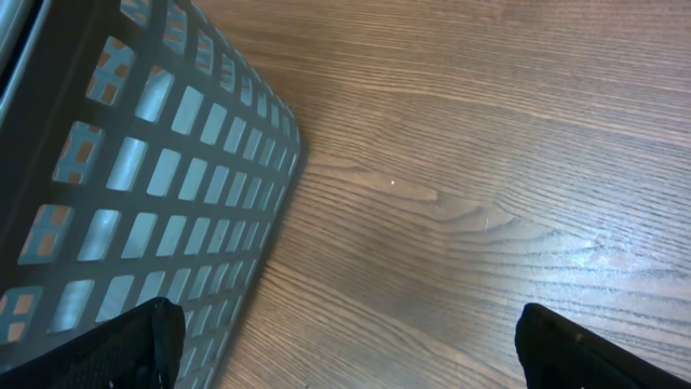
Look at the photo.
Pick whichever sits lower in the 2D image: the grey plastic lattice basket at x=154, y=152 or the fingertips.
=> the fingertips
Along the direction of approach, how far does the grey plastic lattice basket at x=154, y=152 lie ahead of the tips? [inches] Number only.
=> 3.9
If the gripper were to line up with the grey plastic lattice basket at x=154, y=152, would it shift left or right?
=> left
